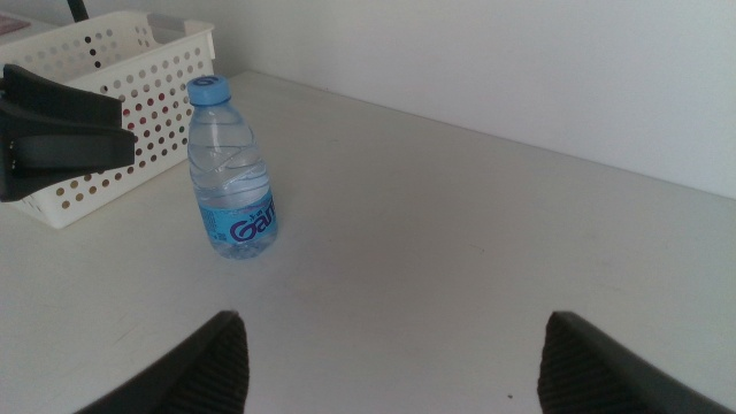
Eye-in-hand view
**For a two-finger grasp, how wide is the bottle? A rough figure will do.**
approximately 6 centimeters

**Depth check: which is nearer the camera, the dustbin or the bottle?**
the bottle

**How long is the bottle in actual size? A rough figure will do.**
approximately 16 centimeters

